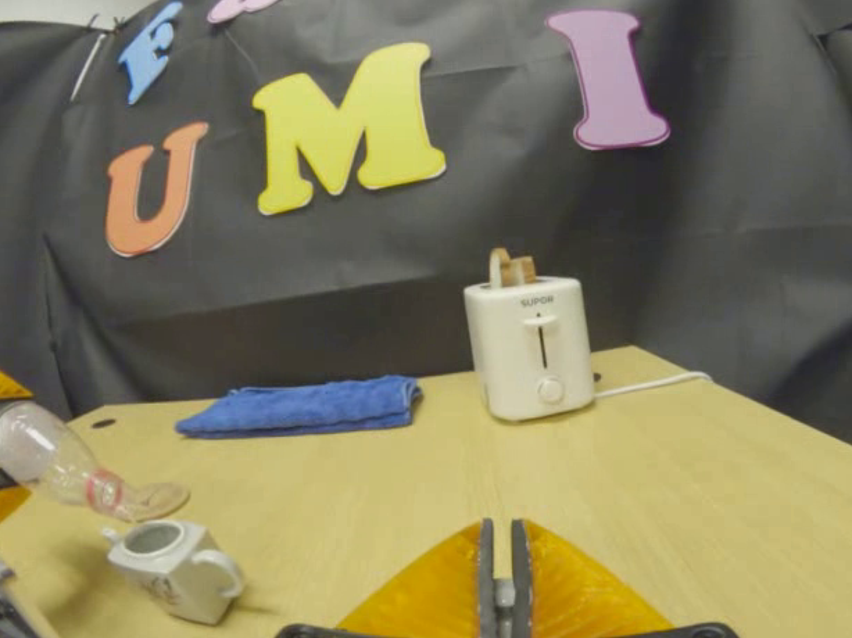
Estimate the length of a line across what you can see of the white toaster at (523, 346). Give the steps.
Actual size ≈ 13.1 cm
Endpoints: (473, 354), (587, 338)
Size in the image = √((587 - 473)² + (354 - 338)²) = 115 px
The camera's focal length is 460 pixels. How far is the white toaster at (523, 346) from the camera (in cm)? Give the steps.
Depth = focal length · actual size / size in the image = 460 · 13.1 / 115 = 52.4 cm
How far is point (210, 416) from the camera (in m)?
0.590
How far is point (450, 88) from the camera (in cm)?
66.7
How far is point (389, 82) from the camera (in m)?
0.673
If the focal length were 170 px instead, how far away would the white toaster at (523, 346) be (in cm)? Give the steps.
Depth = focal length · actual size / size in the image = 170 · 13.1 / 115 = 19.4 cm
